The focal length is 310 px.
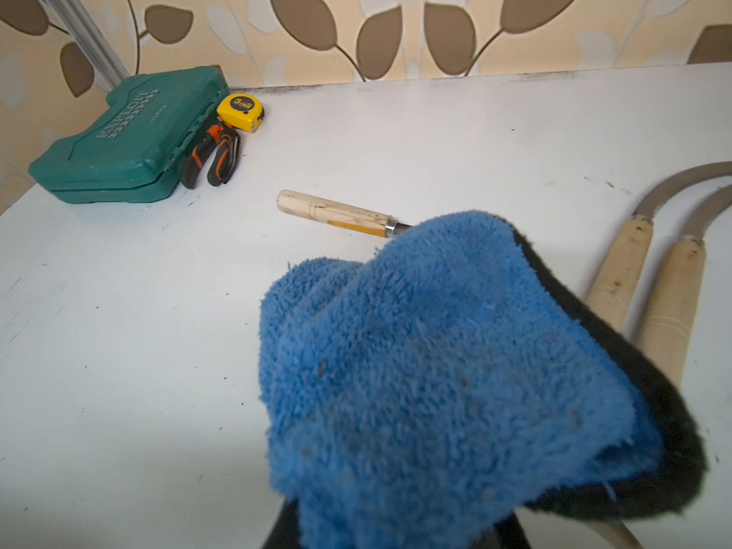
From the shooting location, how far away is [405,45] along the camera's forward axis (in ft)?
1.53

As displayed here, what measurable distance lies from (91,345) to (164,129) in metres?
0.27

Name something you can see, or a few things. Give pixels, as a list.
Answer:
- blue rag (447, 370)

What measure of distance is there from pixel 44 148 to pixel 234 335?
56.9cm

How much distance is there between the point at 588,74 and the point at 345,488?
57.5 cm

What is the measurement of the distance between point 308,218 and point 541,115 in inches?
12.59

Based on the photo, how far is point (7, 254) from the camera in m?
0.38

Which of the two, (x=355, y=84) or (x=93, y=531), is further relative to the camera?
(x=355, y=84)

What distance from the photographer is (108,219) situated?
391 millimetres

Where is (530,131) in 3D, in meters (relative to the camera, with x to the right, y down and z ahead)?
(0.199, -0.163, 0.386)

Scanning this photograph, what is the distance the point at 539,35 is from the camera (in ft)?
1.41

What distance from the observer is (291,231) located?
13.27 inches

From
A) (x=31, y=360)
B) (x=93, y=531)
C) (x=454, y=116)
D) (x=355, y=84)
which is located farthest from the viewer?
(x=355, y=84)

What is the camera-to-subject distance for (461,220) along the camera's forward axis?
129mm

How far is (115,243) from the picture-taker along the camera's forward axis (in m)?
0.36

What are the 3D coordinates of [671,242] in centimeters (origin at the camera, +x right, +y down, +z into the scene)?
(25.8, -2.6, 27.7)

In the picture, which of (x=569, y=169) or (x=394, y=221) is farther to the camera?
(x=569, y=169)

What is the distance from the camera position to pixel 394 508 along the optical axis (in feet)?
0.22
